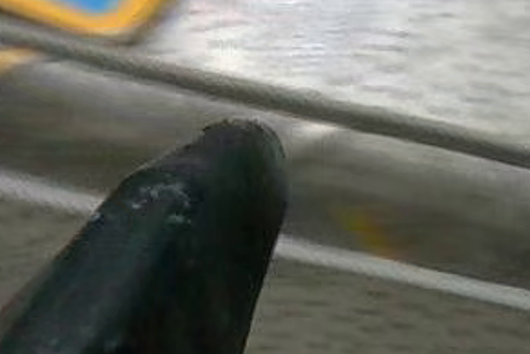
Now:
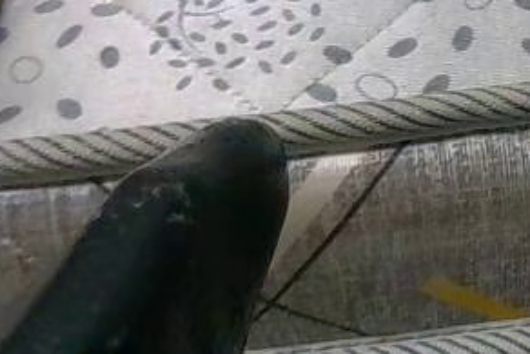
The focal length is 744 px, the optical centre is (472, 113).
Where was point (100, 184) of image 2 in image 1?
[191, 97]
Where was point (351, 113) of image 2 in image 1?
[330, 107]
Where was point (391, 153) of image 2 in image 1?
[343, 133]
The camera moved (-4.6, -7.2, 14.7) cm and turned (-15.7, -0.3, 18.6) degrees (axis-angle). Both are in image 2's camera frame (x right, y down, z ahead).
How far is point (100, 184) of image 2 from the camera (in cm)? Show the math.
Same point in image 1: (191, 97)
Lens distortion: small
With the camera's turn undone = (191, 97) rotated by (15.7, 0.3, -18.6) degrees = (164, -15)
Disparity in y = -15 − 184 = -199 px
Pixels from centre = -15 − 113 = -128 px
Depth = (focal length × move down − pixels from centre × move ahead) ÷ disparity = (744 × (-7.2) − (-128) × 14.7) ÷ (-199) = (-5356.8 − (-1881.6)) ÷ (-199) = -3475.2 ÷ (-199) = 17.5 cm
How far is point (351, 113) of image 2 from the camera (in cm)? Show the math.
Same point in image 1: (330, 107)
Lens distortion: small
With the camera's turn undone = (330, 107) rotated by (15.7, 0.3, -18.6) degrees = (302, -51)
Disparity in y = -51 − 113 = -164 px
Pixels from centre = -51 − 113 = -164 px
Depth = (focal length × move down − pixels from centre × move ahead) ÷ disparity = (744 × (-7.2) − (-164) × 14.7) ÷ (-164) = (-5356.8 − (-2410.8)) ÷ (-164) = -2946 ÷ (-164) = 18.0 cm
